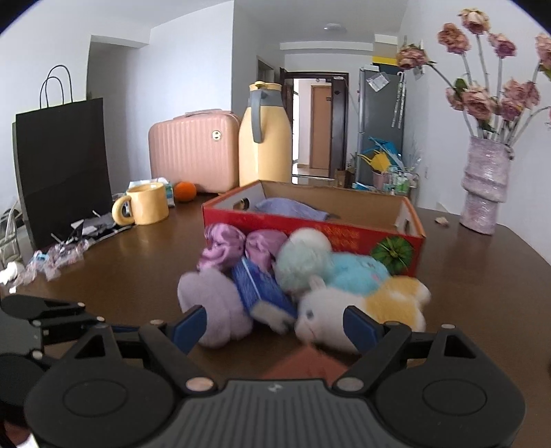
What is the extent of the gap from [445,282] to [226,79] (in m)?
3.069

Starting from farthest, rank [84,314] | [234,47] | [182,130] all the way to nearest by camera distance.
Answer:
[234,47]
[182,130]
[84,314]

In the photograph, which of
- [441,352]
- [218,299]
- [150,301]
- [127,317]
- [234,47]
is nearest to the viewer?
[441,352]

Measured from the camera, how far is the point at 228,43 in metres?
2.244

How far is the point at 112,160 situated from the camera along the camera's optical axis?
3.430m

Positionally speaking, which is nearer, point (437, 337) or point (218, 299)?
point (437, 337)

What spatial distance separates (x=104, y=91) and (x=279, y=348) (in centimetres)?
473.2

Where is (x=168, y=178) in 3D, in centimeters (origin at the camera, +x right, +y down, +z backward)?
(-33.7, -22.0, -72.8)

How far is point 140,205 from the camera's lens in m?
0.504

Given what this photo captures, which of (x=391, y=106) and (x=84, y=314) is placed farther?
(x=391, y=106)

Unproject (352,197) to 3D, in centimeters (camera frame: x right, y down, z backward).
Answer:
(16.1, -11.0, -52.5)

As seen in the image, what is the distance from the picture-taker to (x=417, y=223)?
0.340 meters

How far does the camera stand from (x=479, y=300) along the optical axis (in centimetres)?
27.8

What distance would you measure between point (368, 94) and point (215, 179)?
278.9cm

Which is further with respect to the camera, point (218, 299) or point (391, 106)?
point (391, 106)

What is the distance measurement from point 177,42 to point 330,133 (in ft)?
10.833

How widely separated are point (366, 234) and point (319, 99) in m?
5.108

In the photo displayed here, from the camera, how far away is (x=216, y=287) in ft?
0.801

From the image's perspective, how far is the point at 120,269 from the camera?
352mm

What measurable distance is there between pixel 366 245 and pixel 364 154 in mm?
2869

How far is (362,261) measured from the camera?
0.999 ft

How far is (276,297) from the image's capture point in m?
0.241

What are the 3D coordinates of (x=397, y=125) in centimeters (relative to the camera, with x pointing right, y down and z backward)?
(145.3, -149.5, -259.0)
